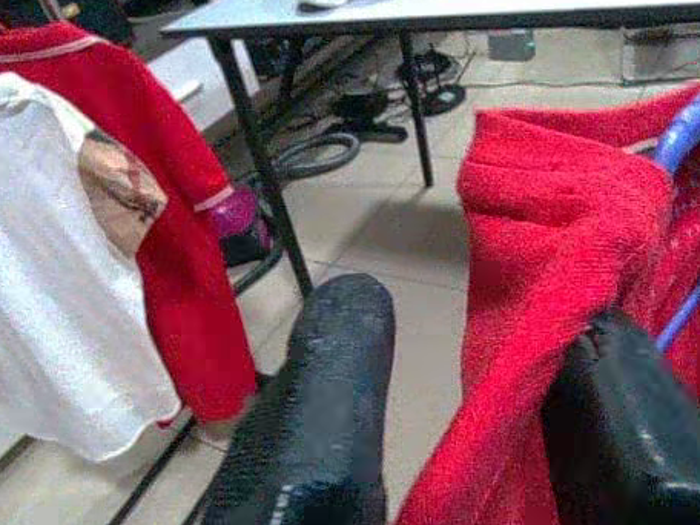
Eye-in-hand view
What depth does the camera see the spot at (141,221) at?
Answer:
85.5 centimeters.
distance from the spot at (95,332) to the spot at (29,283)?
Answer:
11.3 centimeters.
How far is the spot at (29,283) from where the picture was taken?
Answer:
84.6 centimeters.
